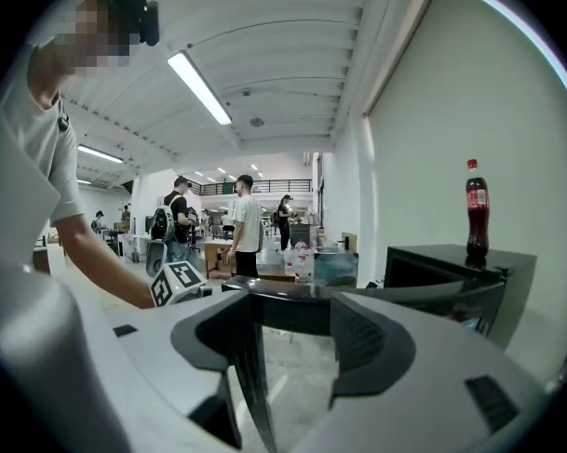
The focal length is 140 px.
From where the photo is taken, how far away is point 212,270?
2.776 m

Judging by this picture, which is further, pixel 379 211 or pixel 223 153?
pixel 223 153

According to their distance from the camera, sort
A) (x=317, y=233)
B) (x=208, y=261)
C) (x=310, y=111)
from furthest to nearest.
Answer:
(x=317, y=233) → (x=208, y=261) → (x=310, y=111)

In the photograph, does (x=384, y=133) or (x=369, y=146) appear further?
(x=369, y=146)

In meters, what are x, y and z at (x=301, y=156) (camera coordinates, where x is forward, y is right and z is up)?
(5.475, 0.724, 2.920)

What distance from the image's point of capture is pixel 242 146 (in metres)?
2.746

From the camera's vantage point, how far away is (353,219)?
170.6 centimetres

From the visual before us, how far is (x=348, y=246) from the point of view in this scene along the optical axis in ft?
5.705

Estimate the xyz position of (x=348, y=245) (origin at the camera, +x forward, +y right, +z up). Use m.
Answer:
(1.738, 0.856, -0.248)

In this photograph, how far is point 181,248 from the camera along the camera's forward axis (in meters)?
1.528

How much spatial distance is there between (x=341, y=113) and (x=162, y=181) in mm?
5607

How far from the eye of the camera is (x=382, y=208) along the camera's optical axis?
132.9 centimetres

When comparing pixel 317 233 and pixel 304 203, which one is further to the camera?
pixel 304 203

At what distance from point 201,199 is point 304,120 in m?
5.438

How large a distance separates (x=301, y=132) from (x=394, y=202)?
2175 millimetres

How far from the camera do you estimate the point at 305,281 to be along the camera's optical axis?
219.0 cm

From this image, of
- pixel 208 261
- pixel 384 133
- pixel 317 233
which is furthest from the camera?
pixel 317 233

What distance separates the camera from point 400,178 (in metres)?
0.979

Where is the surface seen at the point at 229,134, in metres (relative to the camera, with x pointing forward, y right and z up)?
(2.231, -1.006, 1.687)

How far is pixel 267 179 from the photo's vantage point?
19.206 ft

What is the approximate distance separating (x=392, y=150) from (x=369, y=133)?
587 millimetres

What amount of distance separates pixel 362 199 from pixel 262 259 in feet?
8.972

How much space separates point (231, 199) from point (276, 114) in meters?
4.202
